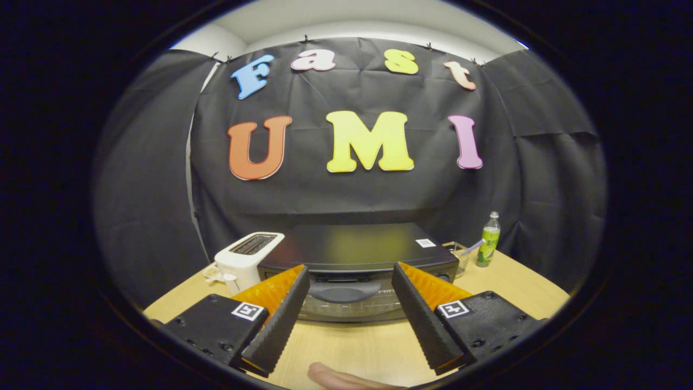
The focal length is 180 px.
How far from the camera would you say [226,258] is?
0.295 metres

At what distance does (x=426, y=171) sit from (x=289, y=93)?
75.3cm

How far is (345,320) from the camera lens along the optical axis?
265 mm

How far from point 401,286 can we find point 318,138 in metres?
0.687

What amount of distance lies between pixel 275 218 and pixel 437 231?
0.673 metres

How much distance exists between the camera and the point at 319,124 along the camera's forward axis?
67.7cm

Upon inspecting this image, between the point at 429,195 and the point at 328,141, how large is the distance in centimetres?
47.7

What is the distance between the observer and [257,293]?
0.295 ft

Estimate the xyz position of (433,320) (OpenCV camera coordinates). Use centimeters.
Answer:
(4.1, 6.7, 6.1)

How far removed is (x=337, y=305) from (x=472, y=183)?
30.67 inches

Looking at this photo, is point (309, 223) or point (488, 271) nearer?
point (488, 271)

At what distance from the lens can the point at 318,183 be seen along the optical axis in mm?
667

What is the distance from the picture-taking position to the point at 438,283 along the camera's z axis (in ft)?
0.331

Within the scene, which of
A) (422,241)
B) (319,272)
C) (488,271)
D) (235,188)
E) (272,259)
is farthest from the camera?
(235,188)

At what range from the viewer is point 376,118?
687mm

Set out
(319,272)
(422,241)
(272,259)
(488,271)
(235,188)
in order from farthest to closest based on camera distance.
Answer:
(235,188)
(488,271)
(422,241)
(272,259)
(319,272)

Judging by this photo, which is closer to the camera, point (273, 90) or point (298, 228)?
point (298, 228)

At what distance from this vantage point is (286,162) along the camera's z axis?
2.173ft

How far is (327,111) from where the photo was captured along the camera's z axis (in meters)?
0.679

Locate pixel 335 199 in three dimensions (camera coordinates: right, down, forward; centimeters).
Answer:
(-5.7, -1.3, 66.5)

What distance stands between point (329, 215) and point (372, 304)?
44.7 centimetres

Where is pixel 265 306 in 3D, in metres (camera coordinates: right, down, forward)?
(-0.050, 0.070, 0.077)

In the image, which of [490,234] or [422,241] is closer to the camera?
[422,241]
